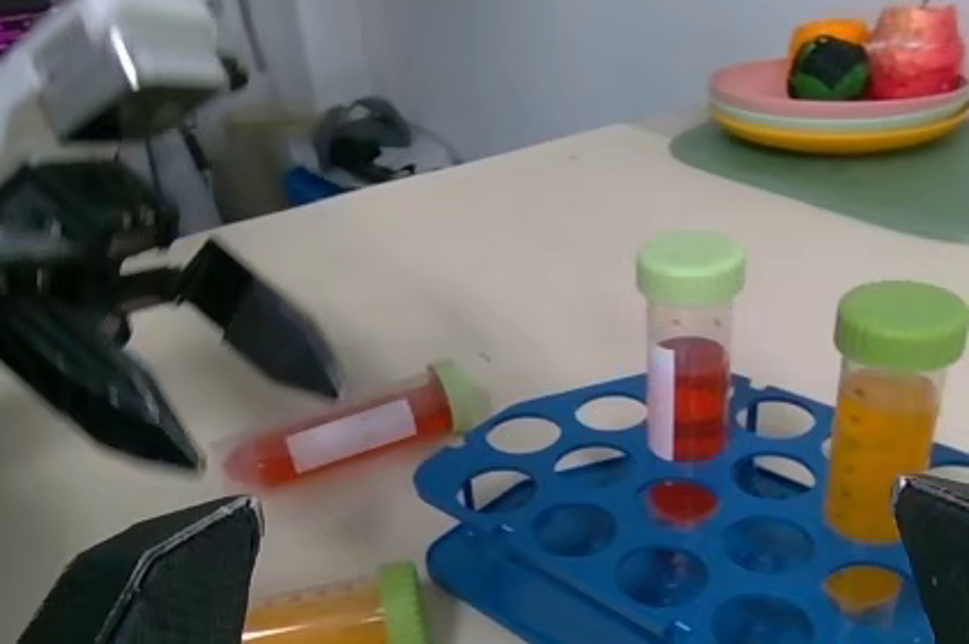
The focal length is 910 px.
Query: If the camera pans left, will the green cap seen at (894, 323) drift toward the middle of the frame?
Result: No
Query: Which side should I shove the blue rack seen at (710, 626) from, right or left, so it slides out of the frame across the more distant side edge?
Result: Right
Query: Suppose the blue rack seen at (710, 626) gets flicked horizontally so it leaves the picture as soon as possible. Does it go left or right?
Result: Right
